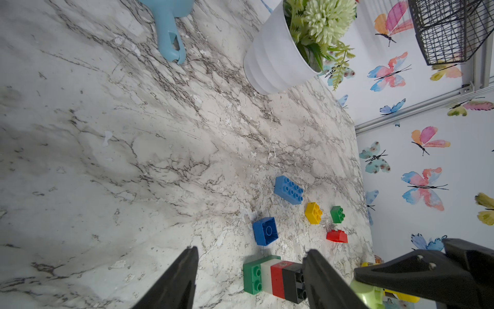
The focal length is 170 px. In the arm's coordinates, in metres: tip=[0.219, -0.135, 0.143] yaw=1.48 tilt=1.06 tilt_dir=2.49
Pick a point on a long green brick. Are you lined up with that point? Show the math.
Long green brick: at (253, 286)
Spot straight below the gripper: (163, 242)
Offset right in the picture ≈ 0.116 m
Offset up in the picture ≈ -0.055 m
Picture right, in the arm's axes = (cos(yaw), sin(yaw)) = (cos(1.48), sin(1.48)) = (0.091, 0.996)
Picture up, in the arm's axes = (-sin(yaw), cos(yaw)) = (-0.996, 0.091)
Move = offset right * picture right + offset up * picture up = 0.116 * (0.091, 0.996) + (-0.055) * (-0.996, 0.091) = (0.065, 0.111) m
New position = tip + move = (0.219, -0.135) + (0.065, 0.111) = (0.284, -0.024) m
Length of the move = sqrt(0.065^2 + 0.111^2) = 0.129 m
Lined up (within 0.02 m)? 0.129 >= 0.02, so no
